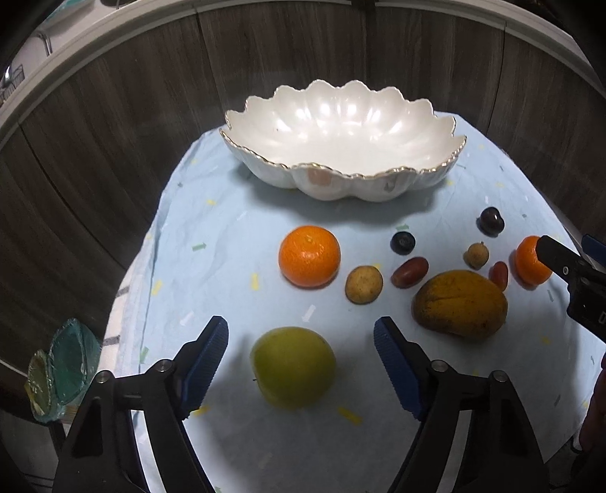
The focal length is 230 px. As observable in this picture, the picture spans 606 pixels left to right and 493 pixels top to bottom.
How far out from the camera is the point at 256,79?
38.8 cm

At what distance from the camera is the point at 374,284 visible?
0.151 meters

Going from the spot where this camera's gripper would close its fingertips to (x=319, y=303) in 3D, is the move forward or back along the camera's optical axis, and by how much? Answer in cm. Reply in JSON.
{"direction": "forward", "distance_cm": 3.6}

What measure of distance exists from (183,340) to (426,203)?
26.1cm

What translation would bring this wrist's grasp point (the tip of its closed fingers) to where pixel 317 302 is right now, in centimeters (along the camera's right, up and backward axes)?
(1.3, 0.2, -3.6)

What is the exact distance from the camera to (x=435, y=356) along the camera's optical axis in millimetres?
131

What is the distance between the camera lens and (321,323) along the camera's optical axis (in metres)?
0.157

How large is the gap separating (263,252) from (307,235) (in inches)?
2.06

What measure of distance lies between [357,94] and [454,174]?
0.196 metres

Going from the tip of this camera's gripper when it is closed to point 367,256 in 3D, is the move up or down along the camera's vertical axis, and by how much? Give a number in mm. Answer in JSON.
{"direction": "up", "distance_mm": 36}

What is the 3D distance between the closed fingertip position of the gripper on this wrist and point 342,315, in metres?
0.042

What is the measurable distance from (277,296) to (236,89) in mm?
450

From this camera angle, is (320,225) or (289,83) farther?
(289,83)

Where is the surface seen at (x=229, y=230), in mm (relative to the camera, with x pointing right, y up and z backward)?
(-68, 26, -215)

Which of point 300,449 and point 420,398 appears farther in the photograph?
point 300,449

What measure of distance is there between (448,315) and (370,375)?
0.209 feet

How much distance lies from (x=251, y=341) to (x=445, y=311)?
5.23 inches

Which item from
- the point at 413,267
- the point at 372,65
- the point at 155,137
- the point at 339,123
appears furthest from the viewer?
the point at 372,65

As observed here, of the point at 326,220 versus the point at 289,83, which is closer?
the point at 326,220

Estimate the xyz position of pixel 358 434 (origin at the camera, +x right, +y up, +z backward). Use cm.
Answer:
(3.6, -10.7, -10.9)

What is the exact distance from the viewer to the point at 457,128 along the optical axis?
31.9 centimetres

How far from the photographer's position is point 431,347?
13.5 centimetres

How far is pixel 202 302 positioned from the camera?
173 mm

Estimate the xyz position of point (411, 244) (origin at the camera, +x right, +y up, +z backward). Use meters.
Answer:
(0.092, 0.012, -0.179)

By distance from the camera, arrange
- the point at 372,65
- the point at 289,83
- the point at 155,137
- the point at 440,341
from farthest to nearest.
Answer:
the point at 372,65, the point at 289,83, the point at 155,137, the point at 440,341

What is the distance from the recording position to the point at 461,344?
0.132 m

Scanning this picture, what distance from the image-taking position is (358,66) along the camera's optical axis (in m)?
0.481
